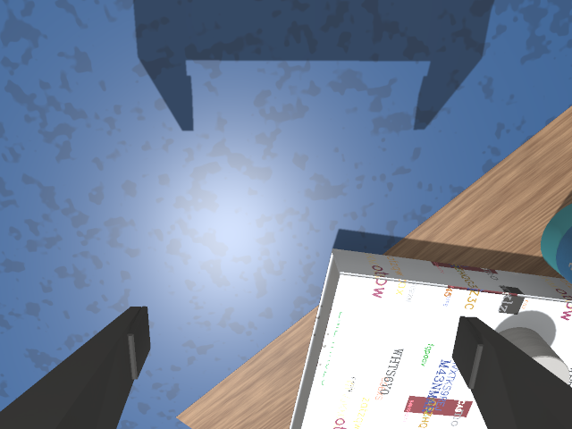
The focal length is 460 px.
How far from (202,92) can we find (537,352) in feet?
0.69

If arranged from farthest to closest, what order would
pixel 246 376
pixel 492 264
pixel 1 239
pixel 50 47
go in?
pixel 246 376 → pixel 492 264 → pixel 1 239 → pixel 50 47

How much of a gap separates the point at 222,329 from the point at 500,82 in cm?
20.2

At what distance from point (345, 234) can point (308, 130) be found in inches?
2.44

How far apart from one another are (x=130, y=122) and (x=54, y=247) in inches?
3.22

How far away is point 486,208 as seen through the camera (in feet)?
0.83

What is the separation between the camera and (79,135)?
0.737 feet

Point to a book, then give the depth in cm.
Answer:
(410, 340), 25.2 cm

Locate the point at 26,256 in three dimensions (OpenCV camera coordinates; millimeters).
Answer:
(-140, 23, 248)

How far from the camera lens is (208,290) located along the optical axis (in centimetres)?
26.4

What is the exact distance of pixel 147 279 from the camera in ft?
0.85

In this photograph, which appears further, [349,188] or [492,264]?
[492,264]

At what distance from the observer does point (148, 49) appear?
212mm

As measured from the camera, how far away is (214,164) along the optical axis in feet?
0.77

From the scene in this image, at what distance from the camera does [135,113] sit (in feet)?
0.73

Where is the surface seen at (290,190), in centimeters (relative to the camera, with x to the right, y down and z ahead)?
(0.3, -1.3, 24.3)

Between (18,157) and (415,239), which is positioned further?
(415,239)

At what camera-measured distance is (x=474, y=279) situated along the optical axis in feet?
0.83
